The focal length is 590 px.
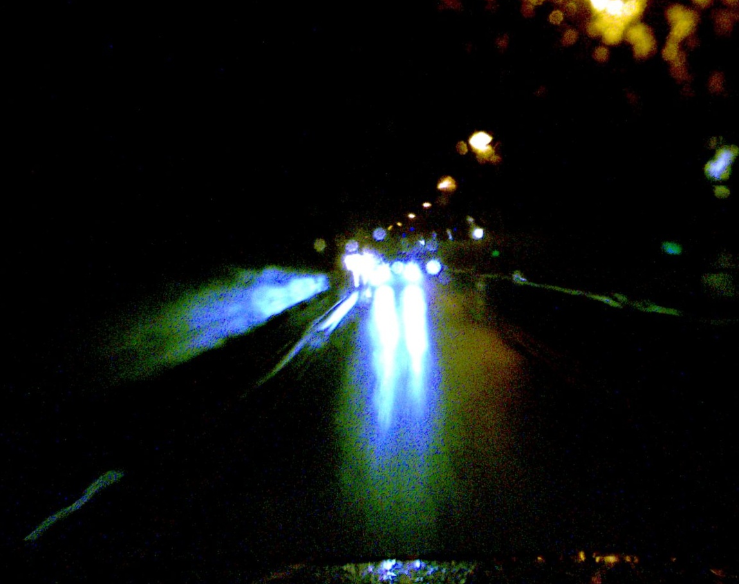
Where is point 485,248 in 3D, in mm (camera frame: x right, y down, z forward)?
(8842, -3312, 44015)

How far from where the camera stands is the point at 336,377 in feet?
26.9

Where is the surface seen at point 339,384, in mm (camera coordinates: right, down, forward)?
(-391, 1195, 7786)

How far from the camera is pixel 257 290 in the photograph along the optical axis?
1268cm

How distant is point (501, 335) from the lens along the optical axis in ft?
37.4

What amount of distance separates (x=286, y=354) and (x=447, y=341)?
3.12 meters

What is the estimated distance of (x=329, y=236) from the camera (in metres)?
26.6

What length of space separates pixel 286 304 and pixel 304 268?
12.6 feet

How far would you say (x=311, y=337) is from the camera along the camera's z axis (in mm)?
11364

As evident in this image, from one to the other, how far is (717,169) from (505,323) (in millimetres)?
5682

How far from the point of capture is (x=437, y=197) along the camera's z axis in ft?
120

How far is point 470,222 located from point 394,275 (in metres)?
20.9

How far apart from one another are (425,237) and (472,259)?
27525 mm

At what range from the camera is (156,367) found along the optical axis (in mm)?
7346

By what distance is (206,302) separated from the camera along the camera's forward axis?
9503mm

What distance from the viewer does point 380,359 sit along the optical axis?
9456 mm

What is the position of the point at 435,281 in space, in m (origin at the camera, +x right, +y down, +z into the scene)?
(3.64, -0.59, 32.33)

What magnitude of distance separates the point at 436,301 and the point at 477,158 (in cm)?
566
